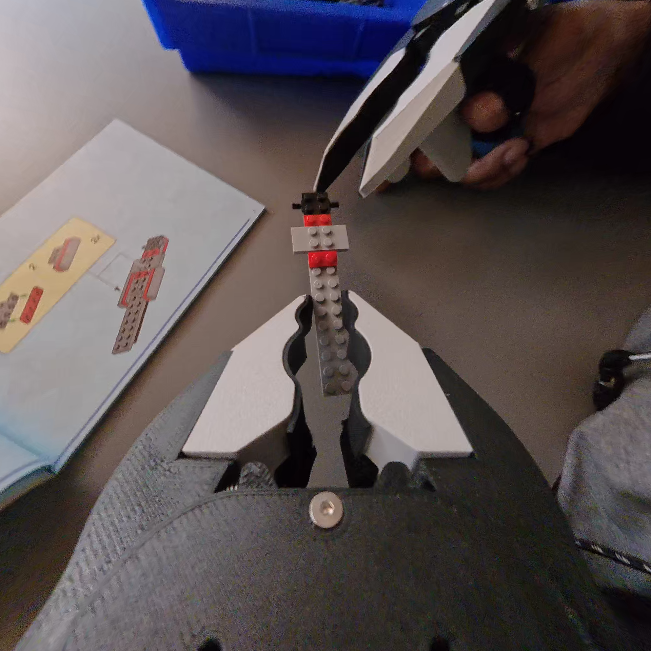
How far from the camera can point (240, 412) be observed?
0.240 feet

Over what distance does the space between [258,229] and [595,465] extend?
26.5cm

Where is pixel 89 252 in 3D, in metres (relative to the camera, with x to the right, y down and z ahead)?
(-0.150, -0.046, 0.173)

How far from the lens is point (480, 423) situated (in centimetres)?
7.0

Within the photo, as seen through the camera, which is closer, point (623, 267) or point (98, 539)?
point (98, 539)

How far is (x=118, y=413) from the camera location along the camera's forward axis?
0.154 m

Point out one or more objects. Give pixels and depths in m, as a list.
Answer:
- grey cross plate [319,239]: 0.156 m
- open instruction booklet [116,268]: 0.173 m
- long grey studded plate [331,338]: 0.143 m
- grey sleeve [613,475]: 0.154 m
- blue bin [278,35]: 0.192 m

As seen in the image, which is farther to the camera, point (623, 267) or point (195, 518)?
point (623, 267)

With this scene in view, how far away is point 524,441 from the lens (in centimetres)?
18.6

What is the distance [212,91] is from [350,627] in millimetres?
308

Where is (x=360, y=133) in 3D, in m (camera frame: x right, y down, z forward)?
(0.023, -0.126, 0.179)

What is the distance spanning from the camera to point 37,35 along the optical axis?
0.682ft

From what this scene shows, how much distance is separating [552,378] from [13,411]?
33.8 cm

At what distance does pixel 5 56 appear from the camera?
0.199 metres

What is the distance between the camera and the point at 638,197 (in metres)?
0.264

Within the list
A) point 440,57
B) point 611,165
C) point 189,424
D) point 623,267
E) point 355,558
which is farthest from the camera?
point 611,165

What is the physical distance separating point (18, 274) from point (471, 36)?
269 millimetres

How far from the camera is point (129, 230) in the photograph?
181mm
